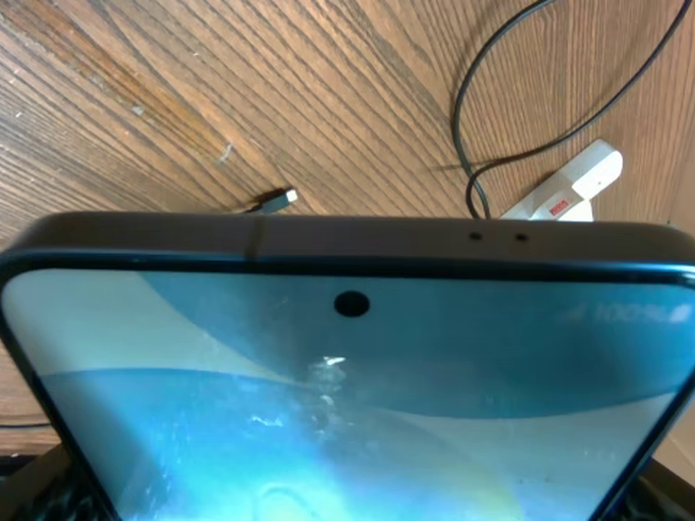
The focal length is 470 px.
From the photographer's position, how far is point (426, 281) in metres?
0.05

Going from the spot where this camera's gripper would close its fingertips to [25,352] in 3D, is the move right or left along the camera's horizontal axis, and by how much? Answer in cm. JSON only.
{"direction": "left", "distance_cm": 3.4}

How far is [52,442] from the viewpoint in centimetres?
42.9

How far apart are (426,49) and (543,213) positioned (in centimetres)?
24.1

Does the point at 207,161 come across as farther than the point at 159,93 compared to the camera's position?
Yes

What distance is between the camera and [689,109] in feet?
1.71

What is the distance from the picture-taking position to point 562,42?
35.1 centimetres

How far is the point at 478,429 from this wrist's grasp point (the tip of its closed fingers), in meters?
0.04

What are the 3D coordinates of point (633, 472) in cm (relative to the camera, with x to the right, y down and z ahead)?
(3.7, 2.8, 6.2)

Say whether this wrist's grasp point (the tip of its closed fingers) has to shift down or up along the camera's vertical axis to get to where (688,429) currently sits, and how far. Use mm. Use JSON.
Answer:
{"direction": "down", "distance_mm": 224}

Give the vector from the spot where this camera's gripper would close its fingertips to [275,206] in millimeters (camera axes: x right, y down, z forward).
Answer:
(-48, -72, 238)

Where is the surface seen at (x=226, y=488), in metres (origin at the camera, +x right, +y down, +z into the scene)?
(-0.017, 0.033, 0.066)

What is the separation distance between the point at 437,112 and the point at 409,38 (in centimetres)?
7.0

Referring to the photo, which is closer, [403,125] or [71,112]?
[71,112]

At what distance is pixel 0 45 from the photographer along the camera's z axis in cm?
19.5

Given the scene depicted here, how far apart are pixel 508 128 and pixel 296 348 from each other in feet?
1.29

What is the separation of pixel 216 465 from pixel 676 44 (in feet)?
1.71

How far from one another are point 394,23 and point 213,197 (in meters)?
0.15

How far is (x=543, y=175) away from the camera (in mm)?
482

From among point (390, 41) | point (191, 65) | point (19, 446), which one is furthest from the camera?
point (19, 446)

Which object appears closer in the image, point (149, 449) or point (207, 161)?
point (149, 449)

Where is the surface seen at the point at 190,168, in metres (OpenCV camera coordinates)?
(-0.095, -0.056, 0.283)

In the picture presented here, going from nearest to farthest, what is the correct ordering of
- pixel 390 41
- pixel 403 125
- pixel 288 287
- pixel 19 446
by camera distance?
1. pixel 288 287
2. pixel 390 41
3. pixel 403 125
4. pixel 19 446

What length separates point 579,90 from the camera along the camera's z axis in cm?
40.4

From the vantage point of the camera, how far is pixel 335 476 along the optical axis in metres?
0.07

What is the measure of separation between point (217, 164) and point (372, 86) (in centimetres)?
11.0

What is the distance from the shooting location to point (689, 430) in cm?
72.4
